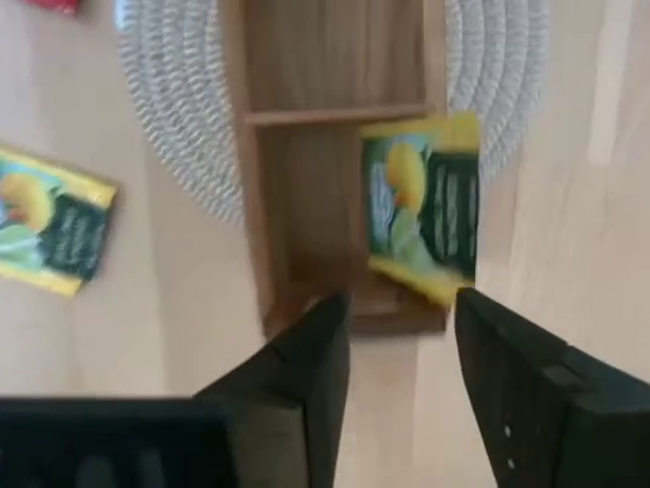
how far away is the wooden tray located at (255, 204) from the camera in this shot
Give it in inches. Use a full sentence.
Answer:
The wooden tray located at (255, 204) has a depth from the camera of 6.7 inches.
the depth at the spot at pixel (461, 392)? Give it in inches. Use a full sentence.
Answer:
From where the picture was taken, the spot at pixel (461, 392) is about 9.7 inches away.
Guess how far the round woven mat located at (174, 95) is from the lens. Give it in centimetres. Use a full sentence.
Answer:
The camera is separated from the round woven mat located at (174, 95) by 21.1 centimetres.
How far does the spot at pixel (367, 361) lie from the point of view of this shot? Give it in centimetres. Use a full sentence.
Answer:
Relative to the camera, the spot at pixel (367, 361) sits at a depth of 24.5 centimetres.
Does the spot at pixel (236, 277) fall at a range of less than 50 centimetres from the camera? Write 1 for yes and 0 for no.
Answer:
1
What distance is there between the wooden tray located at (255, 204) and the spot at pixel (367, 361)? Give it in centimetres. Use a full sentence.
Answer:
Between the wooden tray located at (255, 204) and the spot at pixel (367, 361), the distance is 12.1 centimetres.
